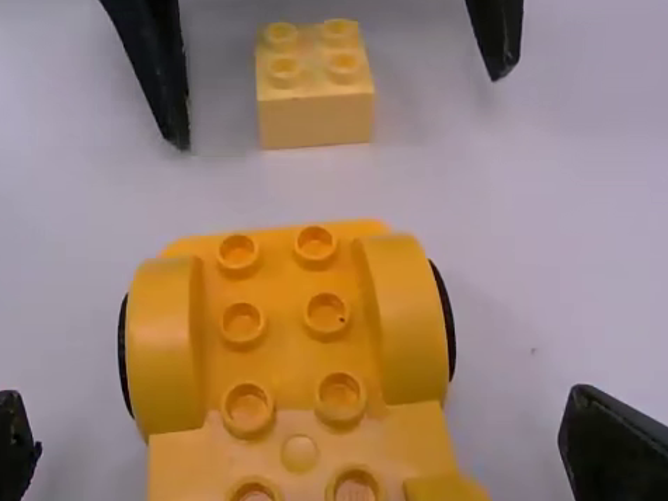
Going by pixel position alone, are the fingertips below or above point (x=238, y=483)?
above
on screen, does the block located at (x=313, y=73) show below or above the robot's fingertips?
above
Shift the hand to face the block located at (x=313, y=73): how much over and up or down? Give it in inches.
right by 0.2 in and up by 1.7 in
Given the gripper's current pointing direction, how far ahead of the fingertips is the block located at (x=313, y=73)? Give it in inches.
3.3 in
